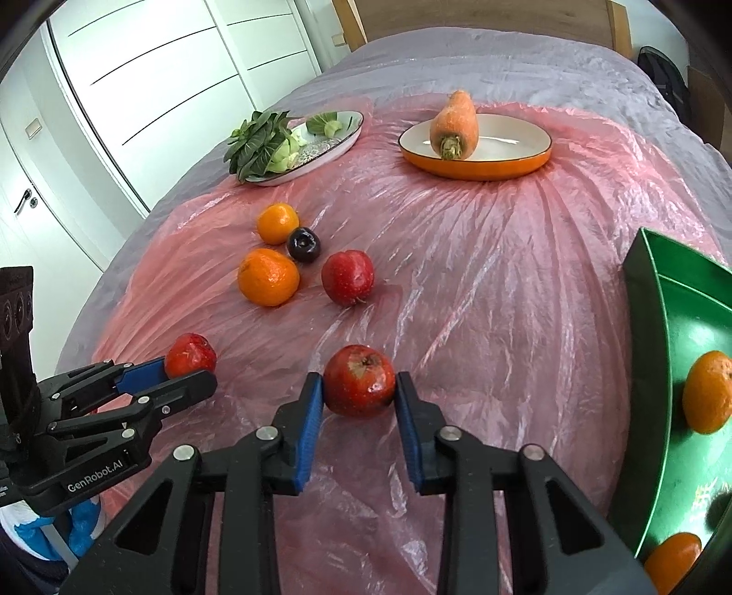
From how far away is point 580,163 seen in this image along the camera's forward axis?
17.1cm

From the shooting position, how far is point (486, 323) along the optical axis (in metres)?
0.131

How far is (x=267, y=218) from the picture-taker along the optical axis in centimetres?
22.8

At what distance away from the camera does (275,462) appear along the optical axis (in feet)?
0.227

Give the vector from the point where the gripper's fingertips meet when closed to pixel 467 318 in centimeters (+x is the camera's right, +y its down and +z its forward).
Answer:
(5.5, -3.1, 0.7)

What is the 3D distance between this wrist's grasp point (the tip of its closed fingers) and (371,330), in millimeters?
34

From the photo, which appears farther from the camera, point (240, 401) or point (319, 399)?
point (240, 401)

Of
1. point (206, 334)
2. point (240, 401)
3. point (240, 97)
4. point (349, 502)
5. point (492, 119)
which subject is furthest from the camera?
point (240, 97)

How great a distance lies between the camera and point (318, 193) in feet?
0.855

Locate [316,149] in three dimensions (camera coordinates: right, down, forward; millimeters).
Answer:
(-62, -237, 375)

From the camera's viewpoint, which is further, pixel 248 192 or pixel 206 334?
pixel 248 192

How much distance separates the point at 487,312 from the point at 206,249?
25.8 cm

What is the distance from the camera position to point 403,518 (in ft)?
0.302

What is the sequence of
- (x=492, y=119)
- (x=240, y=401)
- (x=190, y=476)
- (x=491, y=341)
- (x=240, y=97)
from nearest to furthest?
(x=190, y=476), (x=491, y=341), (x=240, y=401), (x=492, y=119), (x=240, y=97)

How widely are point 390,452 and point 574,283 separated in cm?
13.1

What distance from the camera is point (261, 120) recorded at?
0.302 metres

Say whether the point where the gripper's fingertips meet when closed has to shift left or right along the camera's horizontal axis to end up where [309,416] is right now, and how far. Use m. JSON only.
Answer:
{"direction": "left", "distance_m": 0.017}

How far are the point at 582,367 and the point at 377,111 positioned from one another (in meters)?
0.412

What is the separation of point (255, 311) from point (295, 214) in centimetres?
9.4

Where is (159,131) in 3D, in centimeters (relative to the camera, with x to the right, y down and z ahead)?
(-70.7, -62.9, 67.3)

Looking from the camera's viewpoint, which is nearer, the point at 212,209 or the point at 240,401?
the point at 240,401

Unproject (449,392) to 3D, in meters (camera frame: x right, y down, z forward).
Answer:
(0.042, 0.039, 0.119)

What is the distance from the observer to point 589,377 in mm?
95

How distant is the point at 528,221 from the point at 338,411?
0.546ft

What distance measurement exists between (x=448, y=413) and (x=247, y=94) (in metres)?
1.419

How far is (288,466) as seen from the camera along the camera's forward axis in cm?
6.8

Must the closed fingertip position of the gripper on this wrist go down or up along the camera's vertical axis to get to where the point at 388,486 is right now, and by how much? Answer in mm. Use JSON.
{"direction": "down", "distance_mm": 40}
